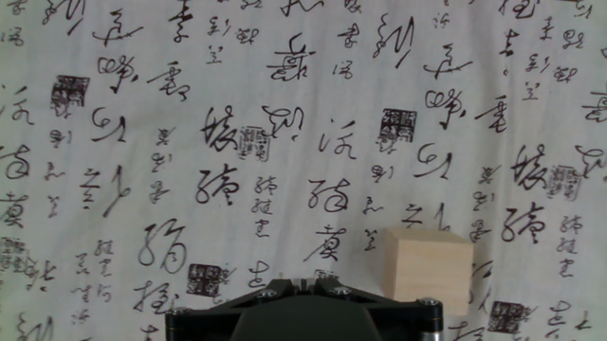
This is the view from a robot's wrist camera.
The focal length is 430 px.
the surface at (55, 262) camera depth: 401 millimeters
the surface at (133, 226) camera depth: 399 millimeters
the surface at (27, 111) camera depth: 393 millimeters
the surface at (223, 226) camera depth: 400 millimeters
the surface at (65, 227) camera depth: 399 millimeters
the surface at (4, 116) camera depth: 393 millimeters
